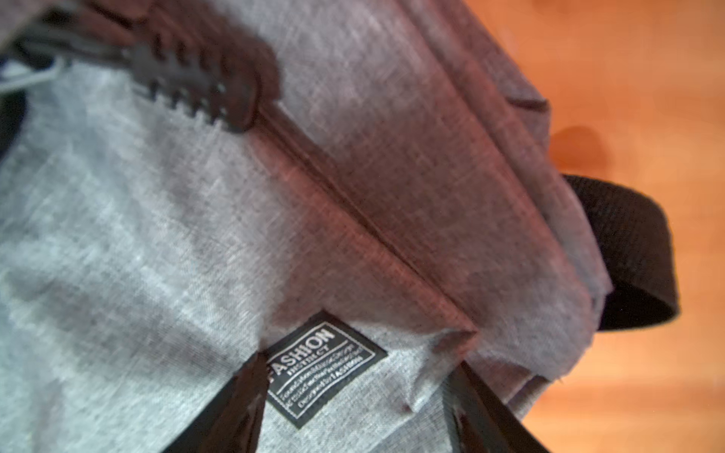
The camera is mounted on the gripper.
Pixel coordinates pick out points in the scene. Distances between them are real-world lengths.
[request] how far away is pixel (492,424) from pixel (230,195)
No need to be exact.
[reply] 9 centimetres
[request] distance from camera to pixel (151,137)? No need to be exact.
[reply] 6 centimetres
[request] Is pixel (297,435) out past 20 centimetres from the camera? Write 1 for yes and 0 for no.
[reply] 0
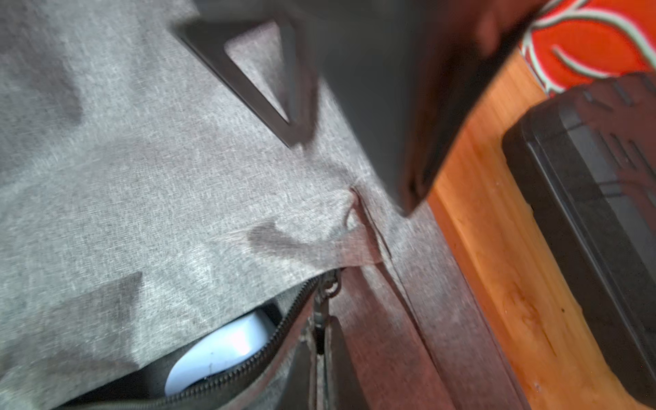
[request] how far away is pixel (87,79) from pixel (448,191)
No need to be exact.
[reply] 30 centimetres
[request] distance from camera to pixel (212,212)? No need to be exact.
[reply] 14 centimetres
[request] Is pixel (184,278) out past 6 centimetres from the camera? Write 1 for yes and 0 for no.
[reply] 1
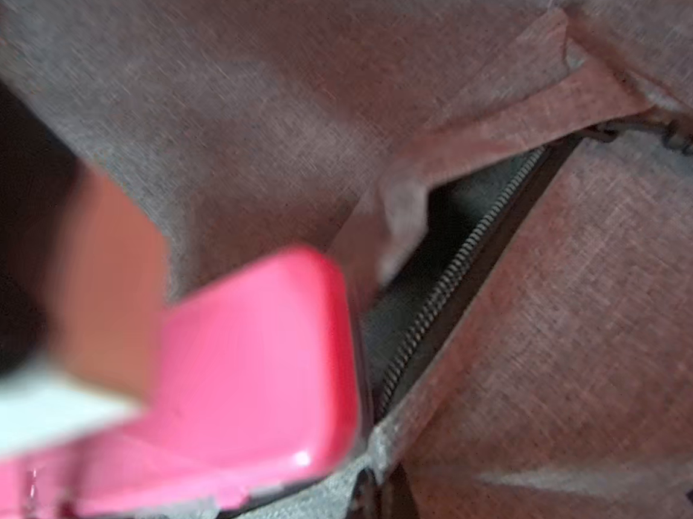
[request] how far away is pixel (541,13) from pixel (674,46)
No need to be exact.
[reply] 5 centimetres
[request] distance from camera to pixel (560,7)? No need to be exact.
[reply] 15 centimetres
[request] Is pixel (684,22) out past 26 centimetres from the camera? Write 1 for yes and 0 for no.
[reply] 0
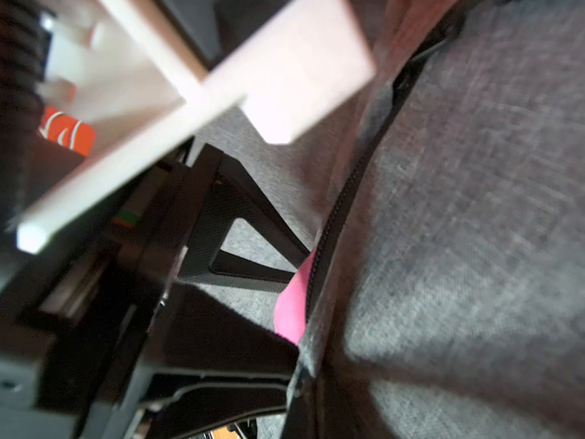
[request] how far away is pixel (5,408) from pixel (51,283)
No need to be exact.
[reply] 3 centimetres
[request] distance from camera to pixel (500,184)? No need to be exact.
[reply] 6 centimetres
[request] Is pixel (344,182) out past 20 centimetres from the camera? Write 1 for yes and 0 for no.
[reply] 0
